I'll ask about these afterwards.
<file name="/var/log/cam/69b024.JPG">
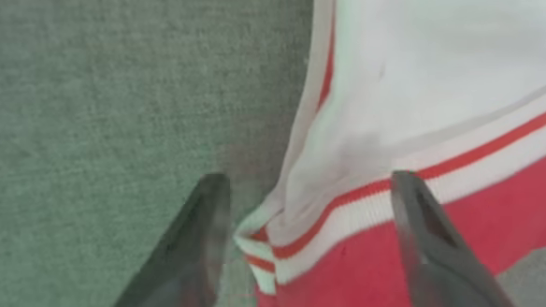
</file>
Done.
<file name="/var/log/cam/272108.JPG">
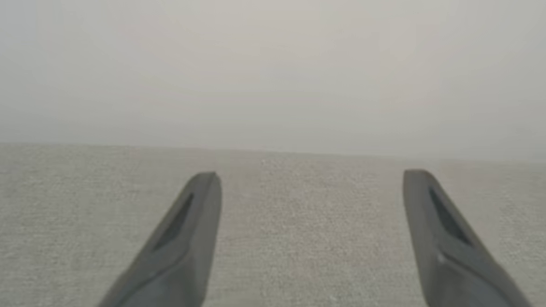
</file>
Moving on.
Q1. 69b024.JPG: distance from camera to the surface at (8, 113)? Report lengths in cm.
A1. The surface at (8, 113) sits about 10.5 cm away.

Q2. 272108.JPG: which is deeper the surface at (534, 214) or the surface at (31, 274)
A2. That would be the surface at (534, 214).

